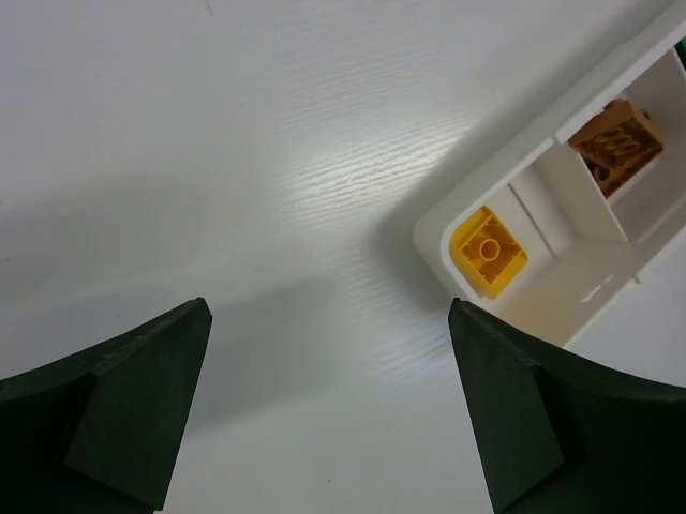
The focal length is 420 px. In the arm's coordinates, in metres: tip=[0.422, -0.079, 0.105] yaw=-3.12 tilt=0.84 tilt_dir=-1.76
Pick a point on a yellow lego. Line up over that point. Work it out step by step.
Yellow lego: at (490, 252)
Going straight down, the gripper lands at: (296, 281)
Error right in the picture ≈ 0.112 m
Error up in the picture ≈ 0.016 m
Picture right, in the arm's axes = (cos(yaw), sin(yaw)) = (cos(-3.12), sin(-3.12)) = (-1.000, -0.022)
Picture up, in the arm's axes = (-sin(yaw), cos(yaw)) = (0.022, -1.000)
Move = error right × picture right + error up × picture up = 0.112 × (-1.000, -0.022) + 0.016 × (0.022, -1.000) = (-0.112, -0.018) m
Goal = tip + move = (0.422, -0.079) + (-0.112, -0.018) = (0.310, -0.097) m
Length of the move = √((-0.112)² + (-0.018)²) = 0.113 m
Already lined up (within 0.02 m)? 0.113 ≥ 0.02, so no
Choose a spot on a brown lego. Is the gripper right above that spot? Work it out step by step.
Brown lego: at (619, 142)
Going straight down, the gripper lands at: (296, 281)
Error right in the picture ≈ 0.205 m
Error up in the picture ≈ 0.084 m
Picture right, in the arm's axes = (cos(yaw), sin(yaw)) = (cos(-3.12), sin(-3.12)) = (-1.000, -0.022)
Picture up, in the arm's axes = (-sin(yaw), cos(yaw)) = (0.022, -1.000)
Move = error right × picture right + error up × picture up = 0.205 × (-1.000, -0.022) + 0.084 × (0.022, -1.000) = (-0.203, -0.089) m
Goal = tip + move = (0.422, -0.079) + (-0.203, -0.089) = (0.219, -0.168) m
Length of the move = √((-0.203)² + (-0.089)²) = 0.222 m
Lined up (within 0.02 m)? 0.222 ≥ 0.02, so no
